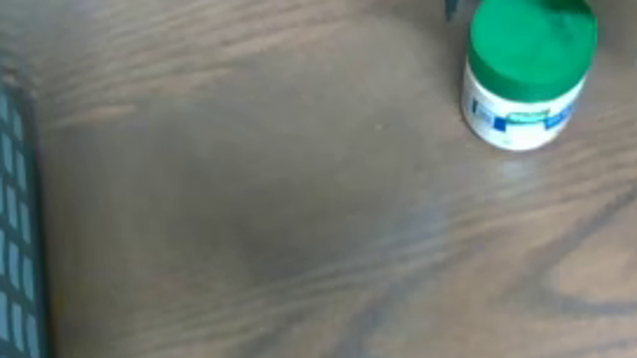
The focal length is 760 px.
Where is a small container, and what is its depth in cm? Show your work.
Location: (532, 33)
Edge pixels: (469, 57), (587, 74)
Apparent span = √((587 - 469)² + (74 - 57)²) = 119 px
True span ≈ 6.0 cm
Distance from the camera = focal length · true span / apparent span = 760 · 6.0 / 119 = 38.3 cm
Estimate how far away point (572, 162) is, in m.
0.464
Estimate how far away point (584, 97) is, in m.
0.478
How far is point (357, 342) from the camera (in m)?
0.448
